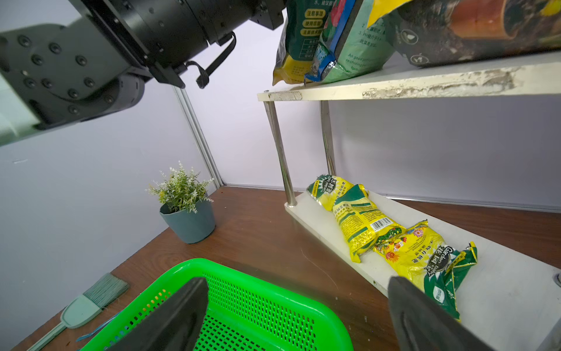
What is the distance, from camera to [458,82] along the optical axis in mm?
138

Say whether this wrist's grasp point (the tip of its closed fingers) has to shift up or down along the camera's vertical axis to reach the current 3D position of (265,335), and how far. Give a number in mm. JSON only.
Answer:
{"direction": "down", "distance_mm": 206}

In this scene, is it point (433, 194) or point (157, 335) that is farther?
point (433, 194)

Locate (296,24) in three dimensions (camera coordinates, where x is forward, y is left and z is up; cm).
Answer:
(26.4, -1.4, 19.0)

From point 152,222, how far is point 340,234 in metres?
0.705

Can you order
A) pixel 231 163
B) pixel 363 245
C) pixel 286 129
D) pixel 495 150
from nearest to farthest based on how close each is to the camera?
pixel 363 245, pixel 495 150, pixel 286 129, pixel 231 163

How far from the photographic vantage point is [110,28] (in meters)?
0.163

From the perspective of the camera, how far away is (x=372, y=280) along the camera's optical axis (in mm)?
328

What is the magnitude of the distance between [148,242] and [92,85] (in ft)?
2.433

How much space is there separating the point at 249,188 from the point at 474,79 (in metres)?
0.787

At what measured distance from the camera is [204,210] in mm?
610

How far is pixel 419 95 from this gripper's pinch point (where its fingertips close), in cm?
17.0

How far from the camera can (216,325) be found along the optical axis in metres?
0.381

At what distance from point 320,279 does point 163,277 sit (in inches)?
12.33

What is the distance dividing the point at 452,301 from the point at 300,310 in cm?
19.9

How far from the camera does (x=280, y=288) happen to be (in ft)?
1.013

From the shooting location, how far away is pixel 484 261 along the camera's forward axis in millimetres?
308

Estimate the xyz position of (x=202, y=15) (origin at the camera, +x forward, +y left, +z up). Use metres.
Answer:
(0.177, 0.074, 0.136)

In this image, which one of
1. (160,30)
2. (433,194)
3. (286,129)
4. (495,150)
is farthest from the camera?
(286,129)

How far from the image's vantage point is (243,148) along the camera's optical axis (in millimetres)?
771

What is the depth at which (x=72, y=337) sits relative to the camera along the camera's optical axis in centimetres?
43.8

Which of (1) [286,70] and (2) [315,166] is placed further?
(2) [315,166]

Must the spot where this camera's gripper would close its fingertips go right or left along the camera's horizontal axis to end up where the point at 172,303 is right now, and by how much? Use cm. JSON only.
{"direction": "left", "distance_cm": 4.7}

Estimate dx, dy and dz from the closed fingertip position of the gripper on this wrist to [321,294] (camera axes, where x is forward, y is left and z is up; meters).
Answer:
(0.291, -0.070, -0.165)

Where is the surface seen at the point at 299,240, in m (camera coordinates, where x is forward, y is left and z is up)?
(0.523, -0.038, -0.159)

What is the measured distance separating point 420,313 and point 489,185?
56.5 centimetres

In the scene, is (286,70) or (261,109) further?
(261,109)
